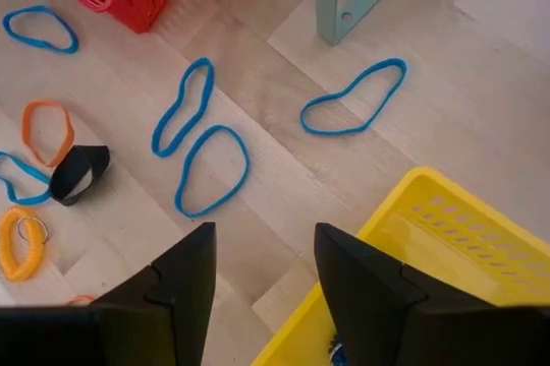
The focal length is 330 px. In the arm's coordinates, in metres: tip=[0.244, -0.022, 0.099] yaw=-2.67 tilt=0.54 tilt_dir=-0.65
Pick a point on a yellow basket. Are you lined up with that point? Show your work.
Yellow basket: pixel (434, 227)
Going straight down, the gripper lands at: (299, 230)
Offset right in the image ~ 0.078 m
Offset up in the image ~ 0.002 m
Image right, in the arm's axes = (cos(yaw), sin(yaw)) = (cos(-2.67), sin(-2.67)) = (-0.891, -0.454)
Image up, in the arm's axes = (-sin(yaw), cos(yaw)) = (0.454, -0.891)
Move = offset right * image right + offset up * image up = 0.078 * (-0.891, -0.454) + 0.002 * (0.454, -0.891) = (-0.069, -0.037) m
Target = tip + move = (0.244, -0.022) + (-0.069, -0.037) = (0.175, -0.059) m
Length of the move = sqrt((-0.069)**2 + (-0.037)**2) = 0.078 m
Lined up (within 0.02 m)? 0.078 >= 0.02, so no
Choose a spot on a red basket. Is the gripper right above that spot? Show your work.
Red basket: pixel (136, 18)
Going straight down, the gripper lands at: (299, 230)
Offset right in the image ~ -0.114 m
Offset up in the image ~ 0.157 m
Image right, in the arm's axes = (cos(yaw), sin(yaw)) = (cos(-2.67), sin(-2.67)) = (-0.891, -0.454)
Image up, in the arm's axes = (-sin(yaw), cos(yaw)) = (0.454, -0.891)
Move = offset right * image right + offset up * image up = -0.114 * (-0.891, -0.454) + 0.157 * (0.454, -0.891) = (0.173, -0.088) m
Target = tip + move = (0.244, -0.022) + (0.173, -0.088) = (0.417, -0.110) m
Length of the move = sqrt(0.173**2 + (-0.088)**2) = 0.194 m
Lined up (within 0.02 m)? 0.194 >= 0.02, so no
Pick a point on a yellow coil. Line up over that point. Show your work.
Yellow coil: pixel (17, 272)
Going straight down, the gripper lands at: (299, 230)
Offset right in the image ~ -0.215 m
Offset up in the image ~ -0.034 m
Image right, in the arm's axes = (cos(yaw), sin(yaw)) = (cos(-2.67), sin(-2.67)) = (-0.891, -0.454)
Image up, in the arm's axes = (-sin(yaw), cos(yaw)) = (0.454, -0.891)
Move = offset right * image right + offset up * image up = -0.215 * (-0.891, -0.454) + (-0.034) * (0.454, -0.891) = (0.176, 0.128) m
Target = tip + move = (0.244, -0.022) + (0.176, 0.128) = (0.420, 0.106) m
Length of the move = sqrt(0.176**2 + 0.128**2) = 0.218 m
Already lined up (within 0.02 m)? 0.218 >= 0.02, so no
